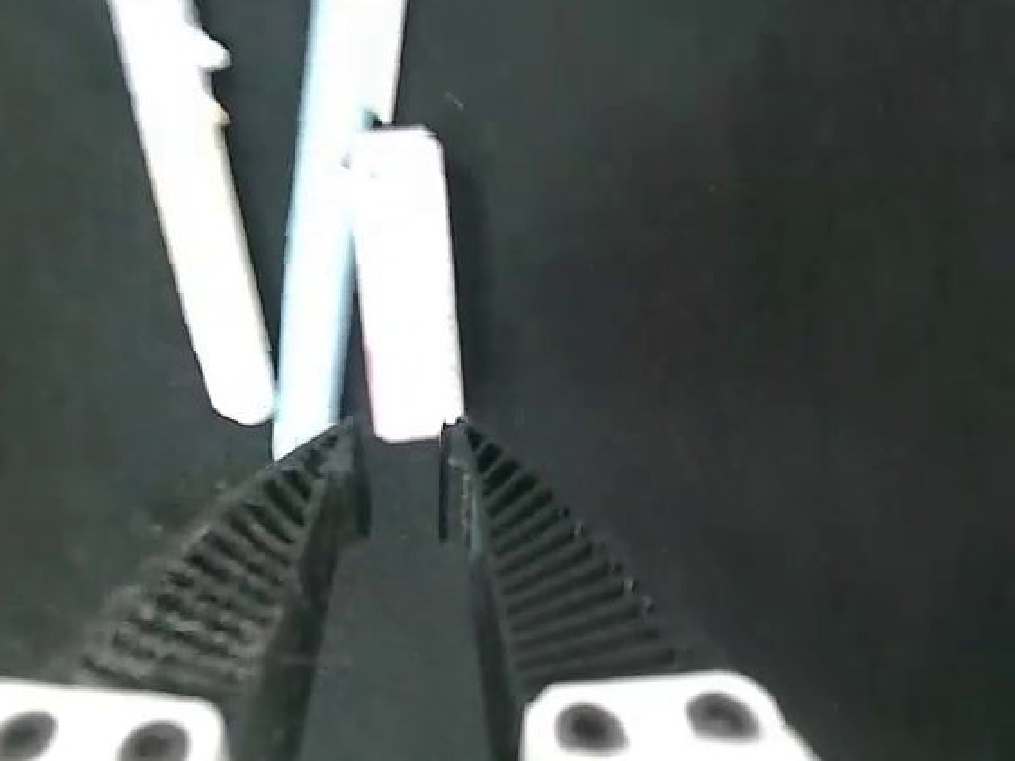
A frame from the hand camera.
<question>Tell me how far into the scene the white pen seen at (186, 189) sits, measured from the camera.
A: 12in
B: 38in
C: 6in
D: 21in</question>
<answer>C</answer>
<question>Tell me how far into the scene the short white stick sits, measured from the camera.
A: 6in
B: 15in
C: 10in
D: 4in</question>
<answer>A</answer>
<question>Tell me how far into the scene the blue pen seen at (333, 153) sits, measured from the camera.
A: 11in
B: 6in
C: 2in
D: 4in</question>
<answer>B</answer>
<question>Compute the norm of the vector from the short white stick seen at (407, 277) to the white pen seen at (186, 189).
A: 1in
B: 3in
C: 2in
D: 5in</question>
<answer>C</answer>
